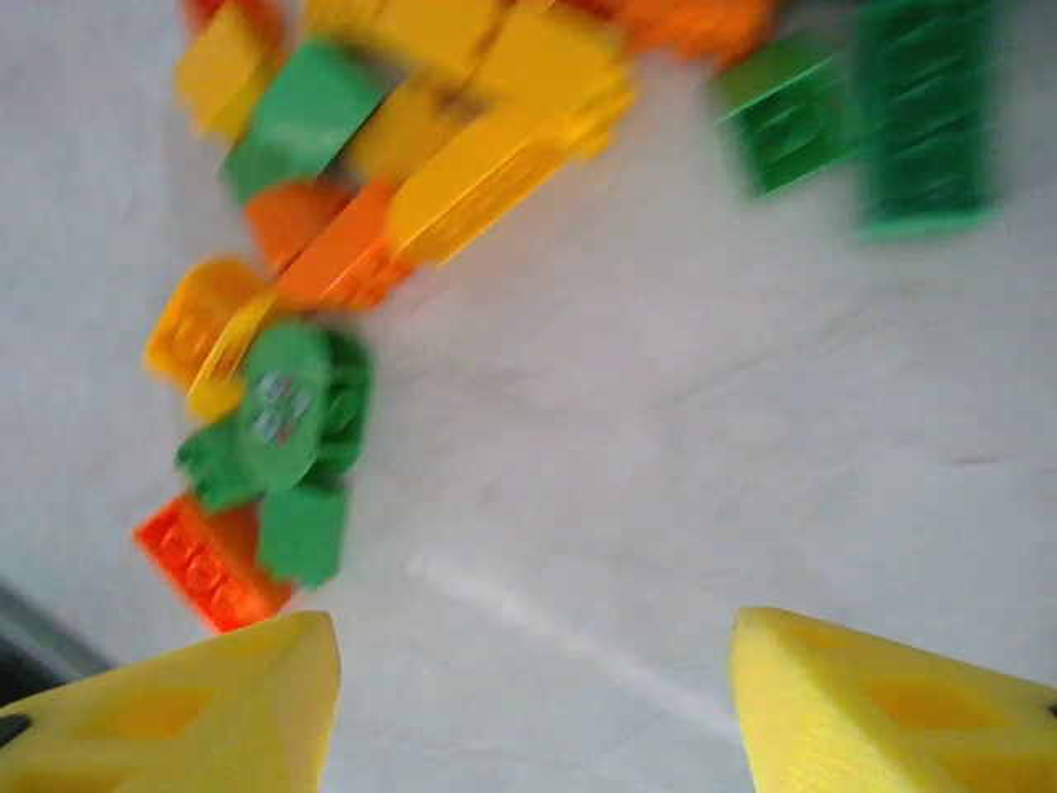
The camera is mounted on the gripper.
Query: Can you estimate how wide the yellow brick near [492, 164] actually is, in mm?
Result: Looks like 32 millimetres.
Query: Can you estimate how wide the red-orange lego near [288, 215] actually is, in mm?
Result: Looks like 37 millimetres.
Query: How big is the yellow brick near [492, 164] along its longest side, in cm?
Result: Around 6.4 centimetres long.
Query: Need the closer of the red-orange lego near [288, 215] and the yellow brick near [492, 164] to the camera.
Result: The yellow brick is closer to the camera.
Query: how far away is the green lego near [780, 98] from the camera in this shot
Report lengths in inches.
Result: I'd say 7.4 inches.
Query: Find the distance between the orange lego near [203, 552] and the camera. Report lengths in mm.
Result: Depth: 267 millimetres.
